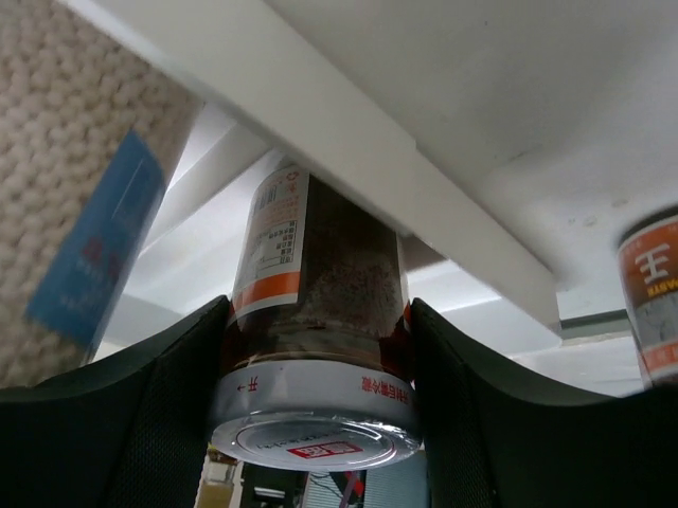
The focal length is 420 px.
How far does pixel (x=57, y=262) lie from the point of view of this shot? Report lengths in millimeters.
I'd estimate 81 mm.
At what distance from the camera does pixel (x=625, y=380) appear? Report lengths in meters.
0.349 m or so.
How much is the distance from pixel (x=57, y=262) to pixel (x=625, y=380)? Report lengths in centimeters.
Close to 41.5 cm.
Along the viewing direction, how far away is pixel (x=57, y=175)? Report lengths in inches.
Roughly 3.4 in.
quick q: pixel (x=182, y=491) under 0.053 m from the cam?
No
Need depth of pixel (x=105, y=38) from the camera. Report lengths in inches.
It's roughly 4.0 in from the lens.
